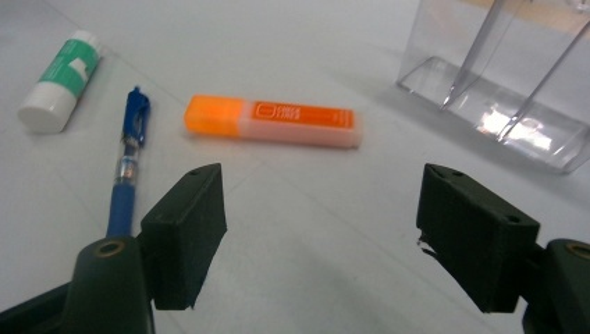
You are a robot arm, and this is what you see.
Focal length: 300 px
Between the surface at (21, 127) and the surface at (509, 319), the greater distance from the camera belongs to the surface at (21, 127).
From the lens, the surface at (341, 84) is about 24.1 centimeters away.
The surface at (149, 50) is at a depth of 27.4 centimeters.
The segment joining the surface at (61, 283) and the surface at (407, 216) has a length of 18.3 centimeters.
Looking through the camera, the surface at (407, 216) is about 16.9 centimeters away.
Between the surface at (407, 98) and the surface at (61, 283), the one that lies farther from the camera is the surface at (407, 98).
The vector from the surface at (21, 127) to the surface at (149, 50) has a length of 11.6 centimeters.
